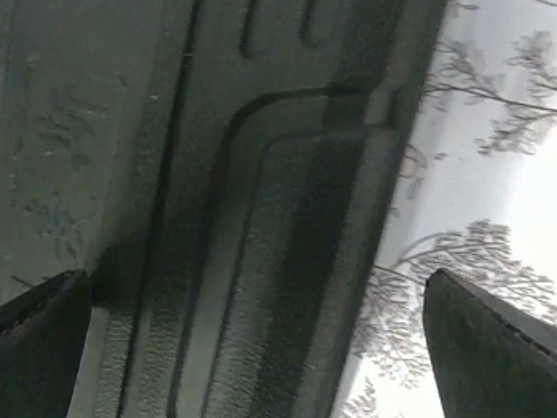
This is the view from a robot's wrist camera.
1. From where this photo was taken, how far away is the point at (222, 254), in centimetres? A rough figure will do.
Estimated at 13 cm.
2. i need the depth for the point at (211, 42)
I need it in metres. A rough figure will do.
Approximately 0.13 m.
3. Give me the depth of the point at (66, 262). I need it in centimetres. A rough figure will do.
Roughly 15 cm from the viewpoint.
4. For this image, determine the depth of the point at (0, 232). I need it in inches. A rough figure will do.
Its depth is about 6 in.
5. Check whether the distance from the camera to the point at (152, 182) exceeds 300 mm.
nope
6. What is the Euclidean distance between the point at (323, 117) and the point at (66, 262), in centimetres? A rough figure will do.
The distance is about 7 cm.
